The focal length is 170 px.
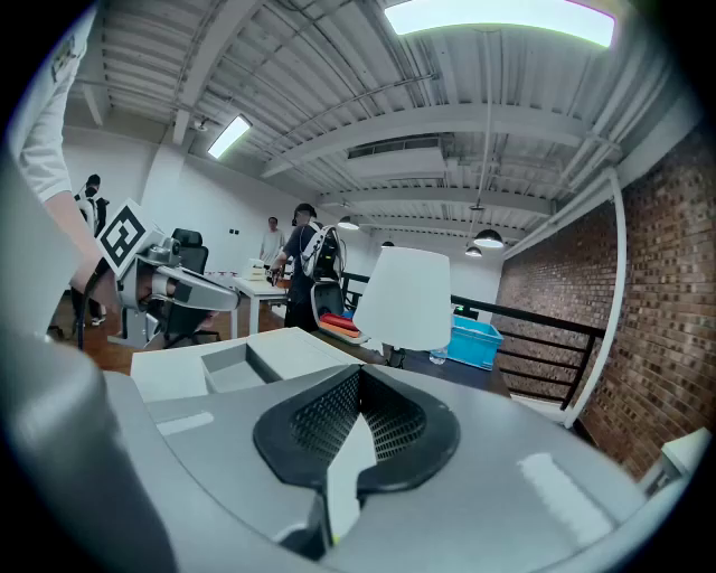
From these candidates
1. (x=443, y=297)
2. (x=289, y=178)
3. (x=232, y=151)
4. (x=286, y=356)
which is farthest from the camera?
(x=289, y=178)

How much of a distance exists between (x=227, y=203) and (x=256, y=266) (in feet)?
8.43

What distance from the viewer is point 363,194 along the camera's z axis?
12.752 ft

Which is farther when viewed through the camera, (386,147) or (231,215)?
(231,215)

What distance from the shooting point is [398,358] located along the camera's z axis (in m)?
0.38

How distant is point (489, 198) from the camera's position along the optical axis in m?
2.52

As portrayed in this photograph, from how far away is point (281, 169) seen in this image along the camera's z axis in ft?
9.22

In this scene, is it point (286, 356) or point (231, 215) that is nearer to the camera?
point (286, 356)

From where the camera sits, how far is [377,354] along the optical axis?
0.62 metres

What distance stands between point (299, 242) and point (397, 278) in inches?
43.60

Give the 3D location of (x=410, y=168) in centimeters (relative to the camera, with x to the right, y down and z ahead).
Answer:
(74.7, -174.8, 221.0)

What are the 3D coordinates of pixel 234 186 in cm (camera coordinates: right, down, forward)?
(-263.2, -204.6, 276.0)

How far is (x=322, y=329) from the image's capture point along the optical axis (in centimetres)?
72.5

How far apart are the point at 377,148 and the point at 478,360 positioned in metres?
2.75

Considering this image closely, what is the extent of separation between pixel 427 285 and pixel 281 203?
449.3cm

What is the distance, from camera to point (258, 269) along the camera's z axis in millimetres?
1523

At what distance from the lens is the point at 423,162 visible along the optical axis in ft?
6.54

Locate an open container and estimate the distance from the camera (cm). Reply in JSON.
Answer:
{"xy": [218, 364], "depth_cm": 32.2}
